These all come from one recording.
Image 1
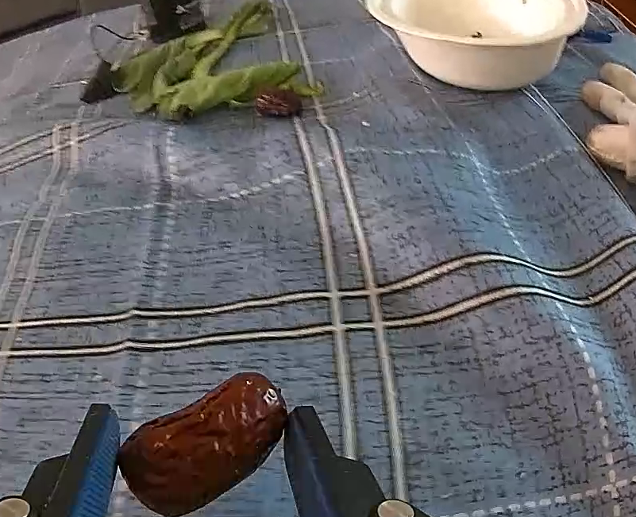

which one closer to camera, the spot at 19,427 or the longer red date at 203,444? longer red date at 203,444
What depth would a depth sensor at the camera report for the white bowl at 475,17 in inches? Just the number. 12.9
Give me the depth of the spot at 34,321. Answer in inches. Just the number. 7.3
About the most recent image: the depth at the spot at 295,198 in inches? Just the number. 8.8
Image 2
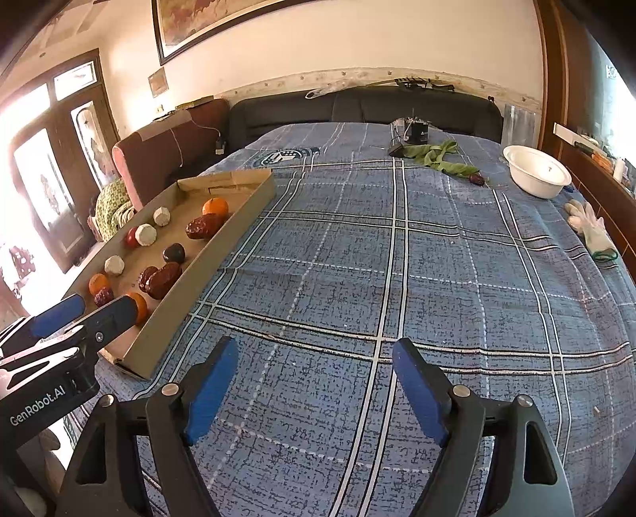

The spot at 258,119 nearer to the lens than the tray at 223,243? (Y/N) N
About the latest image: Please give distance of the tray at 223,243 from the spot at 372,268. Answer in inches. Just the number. 5.9
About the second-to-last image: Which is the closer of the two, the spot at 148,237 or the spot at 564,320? spot at 564,320
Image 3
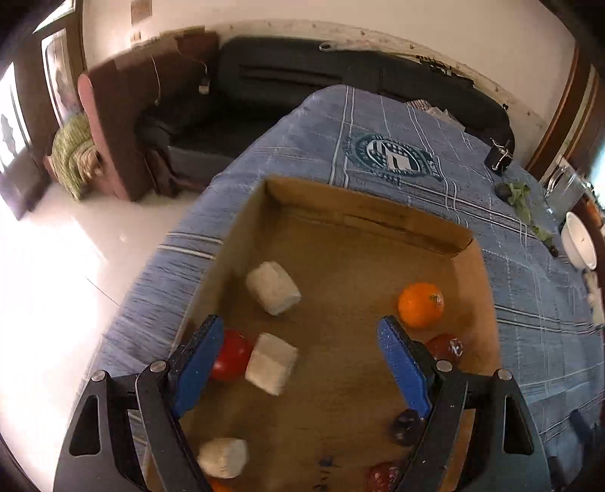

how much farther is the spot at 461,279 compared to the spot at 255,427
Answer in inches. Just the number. 2.8
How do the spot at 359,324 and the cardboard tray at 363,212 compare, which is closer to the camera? spot at 359,324
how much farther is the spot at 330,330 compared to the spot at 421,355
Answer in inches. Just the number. 3.0
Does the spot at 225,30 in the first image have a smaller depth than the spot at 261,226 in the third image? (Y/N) N
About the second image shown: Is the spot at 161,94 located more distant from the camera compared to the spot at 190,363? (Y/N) Y
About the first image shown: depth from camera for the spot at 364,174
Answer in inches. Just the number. 8.5
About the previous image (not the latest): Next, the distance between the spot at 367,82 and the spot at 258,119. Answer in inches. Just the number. 30.0
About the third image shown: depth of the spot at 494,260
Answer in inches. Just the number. 8.3
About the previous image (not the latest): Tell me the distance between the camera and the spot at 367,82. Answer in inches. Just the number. 45.0
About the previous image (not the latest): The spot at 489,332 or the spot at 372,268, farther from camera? spot at 372,268
